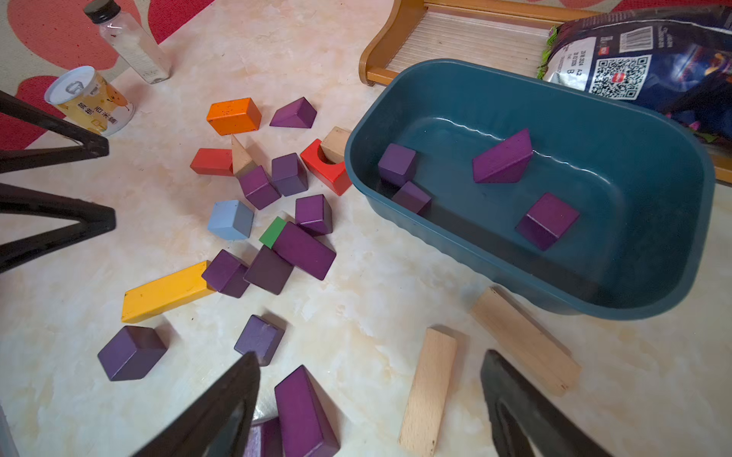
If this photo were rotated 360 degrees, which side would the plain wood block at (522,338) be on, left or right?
right

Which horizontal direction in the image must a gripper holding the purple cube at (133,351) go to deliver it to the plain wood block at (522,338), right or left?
right

